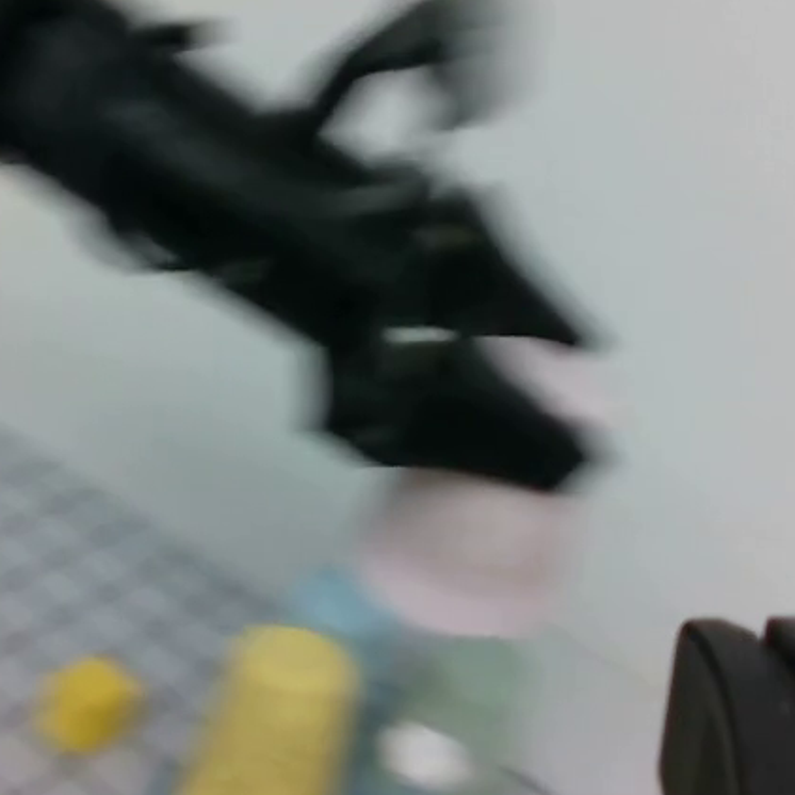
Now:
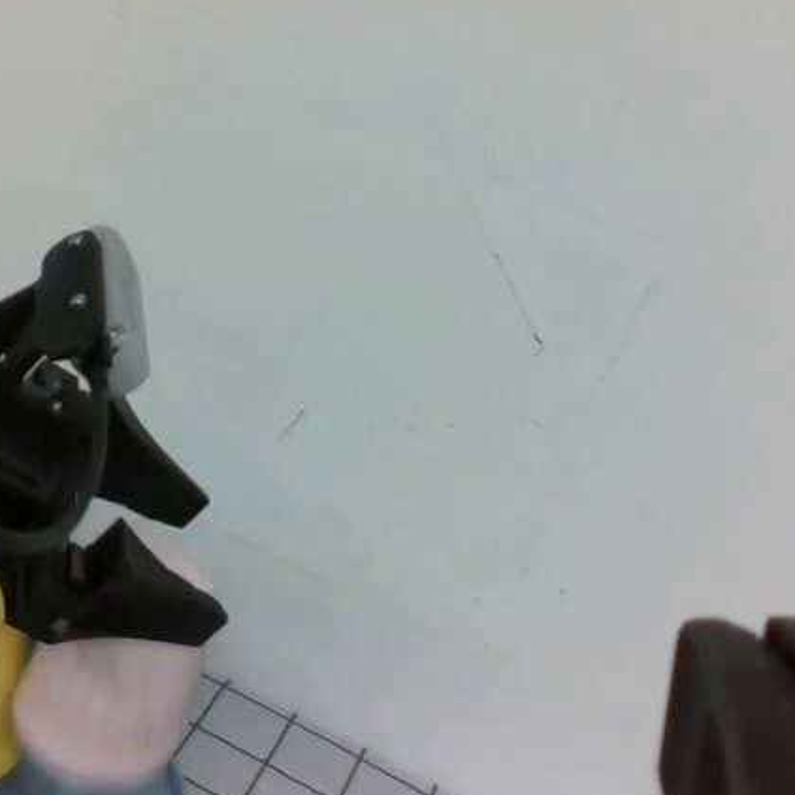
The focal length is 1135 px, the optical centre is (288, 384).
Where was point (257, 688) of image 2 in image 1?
[565, 791]
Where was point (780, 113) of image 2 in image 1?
out of view
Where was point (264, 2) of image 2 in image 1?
[633, 93]
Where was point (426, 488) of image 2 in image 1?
[775, 604]
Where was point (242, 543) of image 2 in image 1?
[560, 637]
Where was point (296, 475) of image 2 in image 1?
[626, 574]
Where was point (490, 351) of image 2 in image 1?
out of view
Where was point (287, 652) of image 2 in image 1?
[601, 758]
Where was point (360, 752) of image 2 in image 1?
out of view
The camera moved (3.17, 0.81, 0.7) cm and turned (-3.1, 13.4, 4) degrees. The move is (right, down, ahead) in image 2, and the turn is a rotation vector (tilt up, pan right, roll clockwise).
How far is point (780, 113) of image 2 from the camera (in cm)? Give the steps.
Same point in image 1: out of view, so can't triangulate
Depth: about 44.6 cm
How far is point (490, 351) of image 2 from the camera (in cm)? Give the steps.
Same point in image 1: out of view, so can't triangulate
Depth: about 53.0 cm
